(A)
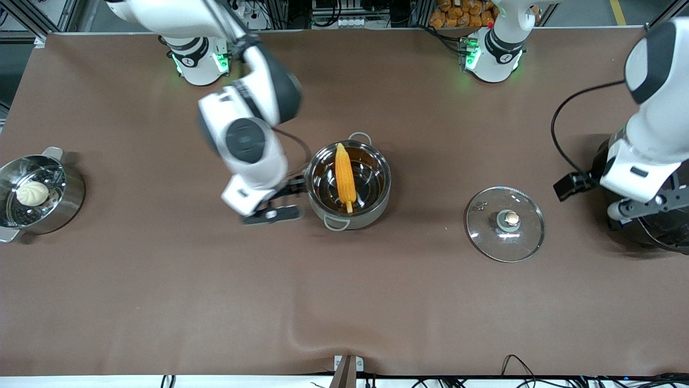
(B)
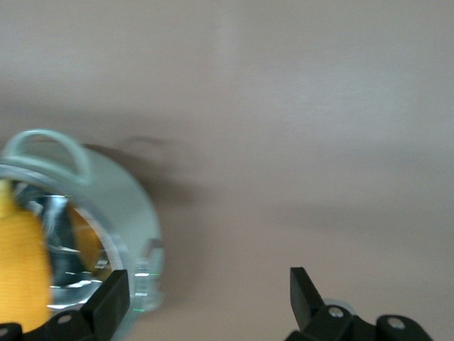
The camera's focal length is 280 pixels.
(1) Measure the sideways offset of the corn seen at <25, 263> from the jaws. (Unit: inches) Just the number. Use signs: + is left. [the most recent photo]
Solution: 6.9
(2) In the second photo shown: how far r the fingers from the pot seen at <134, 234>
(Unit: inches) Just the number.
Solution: 5.7
